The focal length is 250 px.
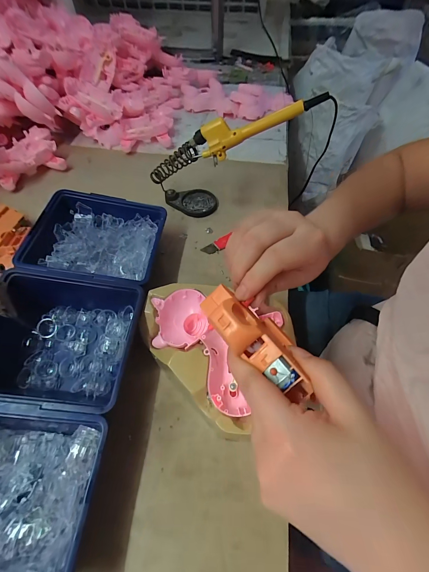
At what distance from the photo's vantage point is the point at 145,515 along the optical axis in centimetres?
24.0

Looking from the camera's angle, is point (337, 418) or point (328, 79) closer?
point (337, 418)

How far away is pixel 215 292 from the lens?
0.587ft

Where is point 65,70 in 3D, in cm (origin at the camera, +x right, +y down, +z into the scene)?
(-34.1, -49.2, 57.0)

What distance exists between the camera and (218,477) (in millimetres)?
255

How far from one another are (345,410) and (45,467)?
0.953 feet

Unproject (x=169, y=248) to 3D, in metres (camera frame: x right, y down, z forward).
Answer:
(-0.075, -0.062, 0.414)

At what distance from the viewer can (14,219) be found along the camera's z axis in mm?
410

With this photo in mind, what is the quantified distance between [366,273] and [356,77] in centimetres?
62.8

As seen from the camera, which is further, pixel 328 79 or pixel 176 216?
pixel 328 79

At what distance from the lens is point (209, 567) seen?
222 mm

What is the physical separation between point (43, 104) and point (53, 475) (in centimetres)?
60.7

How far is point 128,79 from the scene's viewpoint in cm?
63.2

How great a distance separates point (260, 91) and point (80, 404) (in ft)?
2.465

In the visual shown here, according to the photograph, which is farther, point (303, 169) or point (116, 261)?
point (303, 169)

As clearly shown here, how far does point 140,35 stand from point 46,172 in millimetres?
451

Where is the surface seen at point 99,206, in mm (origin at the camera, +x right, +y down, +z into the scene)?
(-177, -122, 382)

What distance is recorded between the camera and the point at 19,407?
22.8 cm

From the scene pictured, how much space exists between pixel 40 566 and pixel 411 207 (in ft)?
1.669

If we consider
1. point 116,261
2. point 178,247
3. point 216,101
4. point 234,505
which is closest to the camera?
point 234,505

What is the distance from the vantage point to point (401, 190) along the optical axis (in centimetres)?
30.2

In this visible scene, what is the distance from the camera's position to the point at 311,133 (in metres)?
0.713

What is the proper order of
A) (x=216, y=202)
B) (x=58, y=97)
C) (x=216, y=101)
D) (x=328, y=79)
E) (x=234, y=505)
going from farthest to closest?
(x=328, y=79)
(x=216, y=101)
(x=58, y=97)
(x=216, y=202)
(x=234, y=505)
